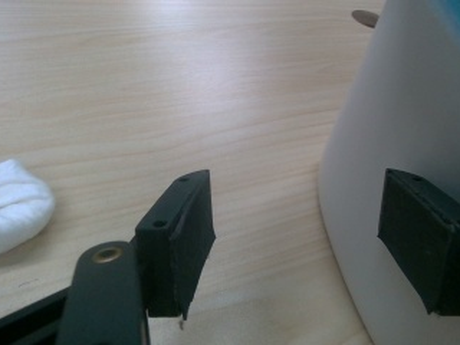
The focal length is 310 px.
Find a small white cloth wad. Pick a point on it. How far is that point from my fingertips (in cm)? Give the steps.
Where the fingertips would meet: pixel (294, 193), depth ~ 11.4 cm
Small white cloth wad: pixel (2, 207), depth ~ 12.8 cm
Forward = object depth - fingertip depth = 12.8 - 11.4 = 1.4 cm
Right of the fingertips ~ -11.9 cm
Down from the fingertips ~ 0.7 cm
Distance = sqrt(forward**2 + right**2 + down**2) = sqrt(1.4**2 + (-11.9)**2 + 0.7**2) = 12.0 cm
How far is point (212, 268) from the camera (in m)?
0.150
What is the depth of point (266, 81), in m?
0.257
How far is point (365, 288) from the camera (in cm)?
13.3
